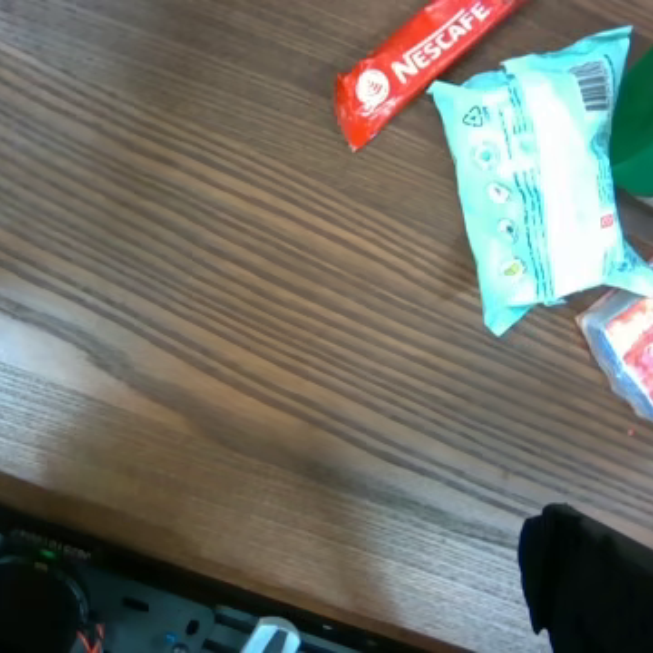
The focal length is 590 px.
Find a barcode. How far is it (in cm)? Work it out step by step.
Position in the image: (590, 73)
Edge pixels: (586, 64), (604, 110)
Span in the image = sqrt((604 - 586)**2 + (110 - 64)**2) = 49 px
True span ~ 2.1 cm
Distance from the camera = focal length * true span / span in the image = 590 * 2.1 / 49 = 25.3 cm
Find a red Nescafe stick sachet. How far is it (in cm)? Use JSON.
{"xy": [392, 75], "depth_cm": 26.4}
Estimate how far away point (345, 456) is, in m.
0.329
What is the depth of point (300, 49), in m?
0.272
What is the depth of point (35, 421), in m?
0.324
